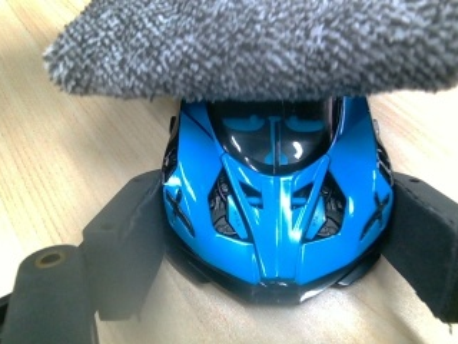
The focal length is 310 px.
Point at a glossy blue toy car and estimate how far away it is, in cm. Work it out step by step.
Position in the image: (276, 175)
Opposite edges: (164, 204), (392, 197)
Size in pixels = √((392 − 164)² + (204 − 197)²) = 228 px
Physical size ≈ 5.5 cm
Depth = focal length × physical size ÷ size in pixels = 310 × 5.5 ÷ 228 = 7.5 cm
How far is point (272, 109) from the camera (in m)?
0.082
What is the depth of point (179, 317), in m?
0.093
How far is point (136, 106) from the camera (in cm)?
13.5
